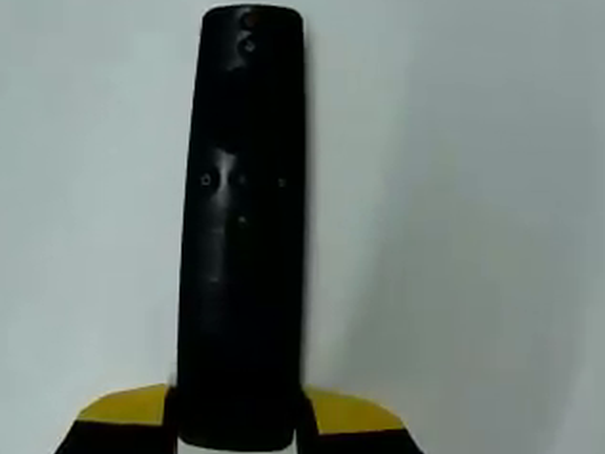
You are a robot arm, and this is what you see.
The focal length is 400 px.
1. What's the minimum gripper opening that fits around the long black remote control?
0.035 meters
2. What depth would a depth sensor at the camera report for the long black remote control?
0.115 meters
